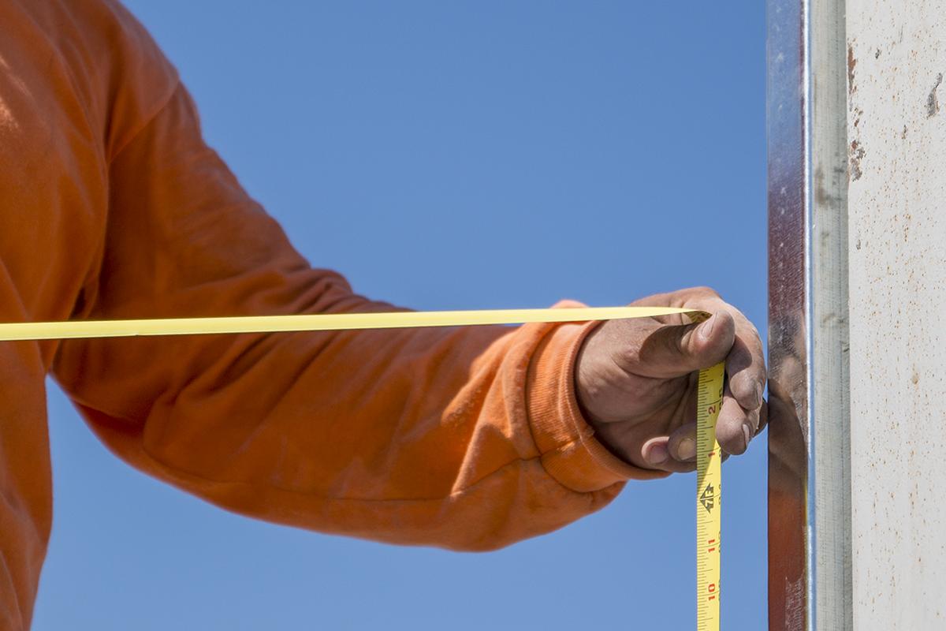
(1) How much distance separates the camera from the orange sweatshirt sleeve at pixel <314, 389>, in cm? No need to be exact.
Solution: Around 112 cm
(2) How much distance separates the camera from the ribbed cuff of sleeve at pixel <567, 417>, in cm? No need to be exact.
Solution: Around 97 cm
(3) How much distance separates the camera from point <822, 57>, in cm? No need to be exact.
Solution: Around 80 cm
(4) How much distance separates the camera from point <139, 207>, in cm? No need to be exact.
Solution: Around 118 cm
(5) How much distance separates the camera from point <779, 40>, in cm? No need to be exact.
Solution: Around 83 cm
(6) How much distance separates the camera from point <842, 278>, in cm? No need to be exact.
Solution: Around 78 cm
